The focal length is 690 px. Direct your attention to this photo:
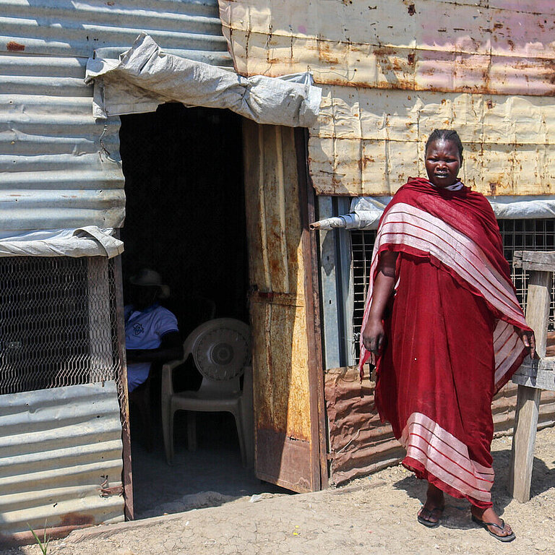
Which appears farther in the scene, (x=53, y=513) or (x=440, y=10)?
(x=440, y=10)

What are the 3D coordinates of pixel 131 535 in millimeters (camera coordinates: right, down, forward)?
(-791, 1403, 3725)

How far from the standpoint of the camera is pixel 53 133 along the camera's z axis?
3662mm

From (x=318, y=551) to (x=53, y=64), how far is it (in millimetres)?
2901

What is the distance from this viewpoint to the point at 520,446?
406 cm

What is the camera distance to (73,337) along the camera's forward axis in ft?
12.6

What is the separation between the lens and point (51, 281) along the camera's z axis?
377 centimetres

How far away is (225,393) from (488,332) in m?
2.26

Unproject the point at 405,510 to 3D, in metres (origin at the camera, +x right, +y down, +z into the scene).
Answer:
(0.75, 1.37, 4.02)

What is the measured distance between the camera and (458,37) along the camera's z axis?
475cm

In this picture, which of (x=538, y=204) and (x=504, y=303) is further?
(x=538, y=204)

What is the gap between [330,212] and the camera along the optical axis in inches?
173

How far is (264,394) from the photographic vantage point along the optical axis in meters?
4.70

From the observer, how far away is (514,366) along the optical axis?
397 cm

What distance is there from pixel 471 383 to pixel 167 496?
7.22ft

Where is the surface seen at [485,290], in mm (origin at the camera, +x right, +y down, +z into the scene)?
(1112, 72, 3670)

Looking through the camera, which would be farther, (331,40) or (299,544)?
(331,40)

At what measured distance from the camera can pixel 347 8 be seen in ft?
14.4

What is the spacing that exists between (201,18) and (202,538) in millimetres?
2922

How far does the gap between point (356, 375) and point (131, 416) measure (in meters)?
2.07

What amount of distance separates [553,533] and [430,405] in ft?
3.24
